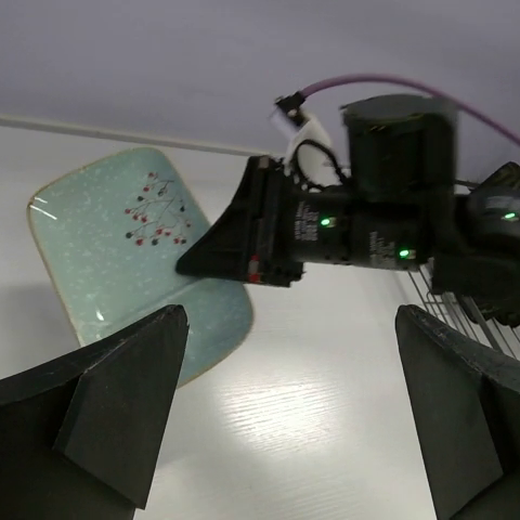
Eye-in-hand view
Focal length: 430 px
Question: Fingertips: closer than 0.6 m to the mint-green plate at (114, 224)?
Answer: Yes.

